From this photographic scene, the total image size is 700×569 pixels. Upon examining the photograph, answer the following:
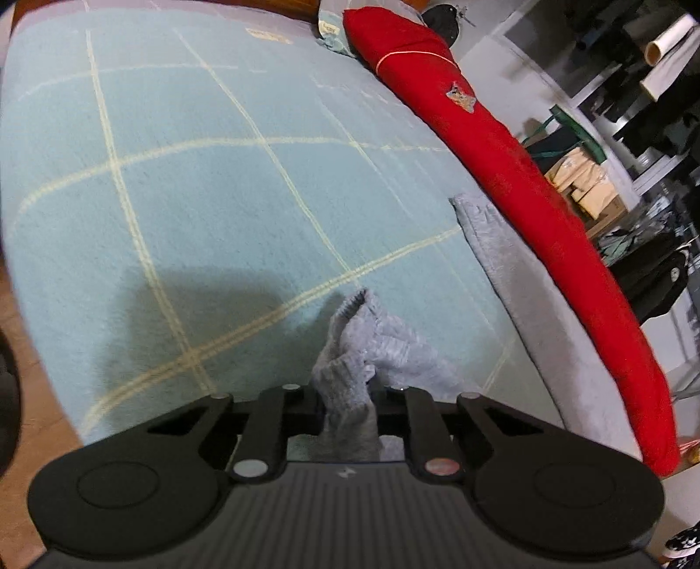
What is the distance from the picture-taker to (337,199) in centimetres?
30.6

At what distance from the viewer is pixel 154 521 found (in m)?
0.044

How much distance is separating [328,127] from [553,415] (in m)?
0.485

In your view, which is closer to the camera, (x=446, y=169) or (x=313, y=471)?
(x=313, y=471)

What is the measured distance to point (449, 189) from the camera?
1.694ft

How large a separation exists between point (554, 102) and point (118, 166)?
2.679 m

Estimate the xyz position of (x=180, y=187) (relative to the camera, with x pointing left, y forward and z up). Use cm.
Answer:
(12.2, 20.6, 7.8)

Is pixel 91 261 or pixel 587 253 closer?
pixel 91 261

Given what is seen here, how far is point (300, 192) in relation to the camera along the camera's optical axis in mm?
280

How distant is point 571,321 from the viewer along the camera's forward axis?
598 mm

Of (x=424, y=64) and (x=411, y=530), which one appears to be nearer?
(x=411, y=530)

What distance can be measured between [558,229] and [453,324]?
52.0 centimetres

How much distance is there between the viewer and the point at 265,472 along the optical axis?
6.4cm

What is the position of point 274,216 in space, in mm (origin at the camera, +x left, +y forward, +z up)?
(59, 249, 62)

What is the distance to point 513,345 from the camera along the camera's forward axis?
382 mm

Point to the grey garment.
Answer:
(350, 385)

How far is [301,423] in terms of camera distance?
0.344 ft

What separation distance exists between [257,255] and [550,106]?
260.8cm

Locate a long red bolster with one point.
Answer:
(525, 175)
